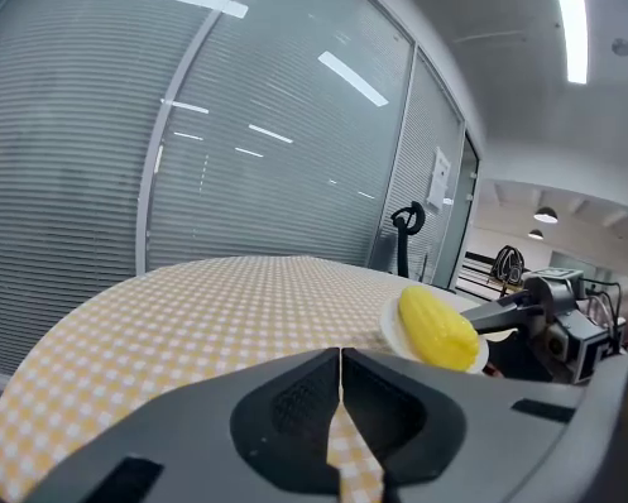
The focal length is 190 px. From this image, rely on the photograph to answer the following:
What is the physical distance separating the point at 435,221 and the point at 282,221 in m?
1.405

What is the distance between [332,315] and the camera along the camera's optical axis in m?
0.323

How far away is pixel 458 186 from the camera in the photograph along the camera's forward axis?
6.752 ft

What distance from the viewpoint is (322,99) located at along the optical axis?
0.688 m

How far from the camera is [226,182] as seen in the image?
0.605m

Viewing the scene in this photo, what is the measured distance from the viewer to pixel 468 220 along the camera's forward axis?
2.131m

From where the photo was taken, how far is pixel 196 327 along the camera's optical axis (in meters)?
0.215

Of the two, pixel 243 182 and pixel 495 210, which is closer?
pixel 243 182

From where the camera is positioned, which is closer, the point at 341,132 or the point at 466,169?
the point at 341,132

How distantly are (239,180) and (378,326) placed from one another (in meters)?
0.616

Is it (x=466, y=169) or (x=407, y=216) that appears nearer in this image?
(x=407, y=216)

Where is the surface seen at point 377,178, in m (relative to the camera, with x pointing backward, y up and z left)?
(-0.973, 0.401, -0.340)

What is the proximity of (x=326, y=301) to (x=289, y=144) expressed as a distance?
605mm

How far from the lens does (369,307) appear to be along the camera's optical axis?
384mm

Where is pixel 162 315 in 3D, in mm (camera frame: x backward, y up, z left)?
(-218, -84, 207)

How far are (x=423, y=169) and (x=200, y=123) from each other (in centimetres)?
136.9

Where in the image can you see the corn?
[437, 325]

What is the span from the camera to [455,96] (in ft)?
4.030
